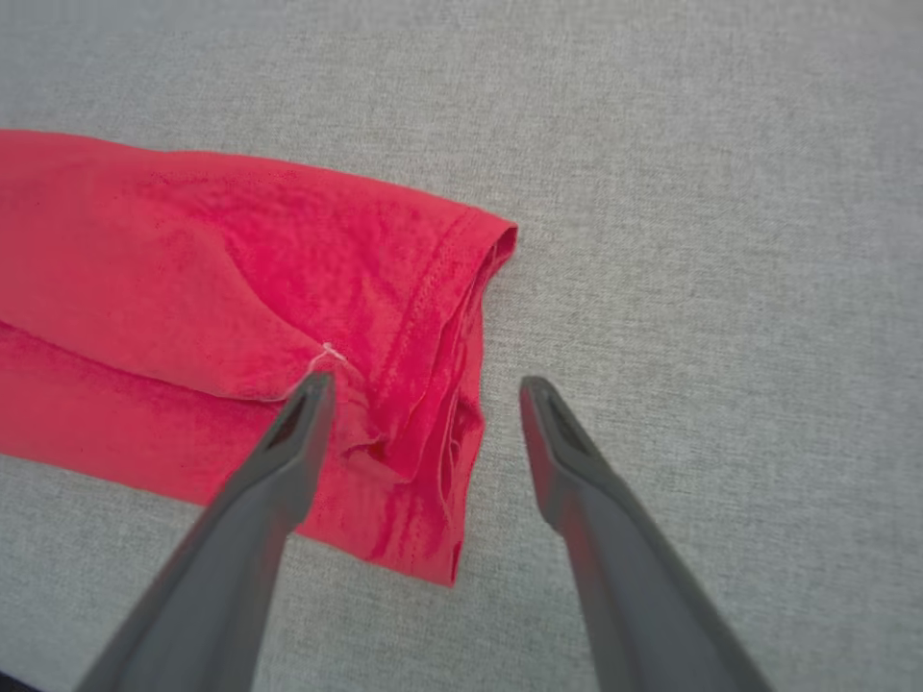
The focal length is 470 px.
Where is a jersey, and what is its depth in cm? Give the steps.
Pixel: (130, 240)
Edges: (93, 476), (176, 151)
Apparent size = sqrt((176 - 93)^2 + (476 - 151)^2) = 335 px
Actual size: about 13.4 cm
Distance = focal length * actual size / apparent size = 470 * 13.4 / 335 = 18.8 cm
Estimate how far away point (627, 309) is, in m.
0.164
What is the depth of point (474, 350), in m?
0.163
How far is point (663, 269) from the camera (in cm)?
16.6
